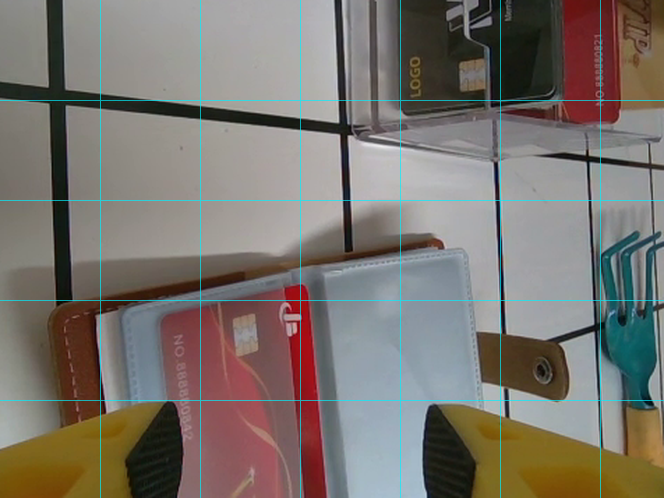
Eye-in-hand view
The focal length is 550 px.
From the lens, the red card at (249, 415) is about 15.3 centimeters away.
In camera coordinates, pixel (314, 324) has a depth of 17.5 centimeters.
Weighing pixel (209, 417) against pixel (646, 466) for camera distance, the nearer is pixel (646, 466).
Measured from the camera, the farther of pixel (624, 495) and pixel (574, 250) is pixel (574, 250).
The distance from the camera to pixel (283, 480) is 16.3 centimeters.
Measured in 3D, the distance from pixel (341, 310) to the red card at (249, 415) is 4.5 centimeters.
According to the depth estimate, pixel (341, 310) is 17.9 centimeters from the camera.
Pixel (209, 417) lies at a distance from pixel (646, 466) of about 10.3 centimeters.
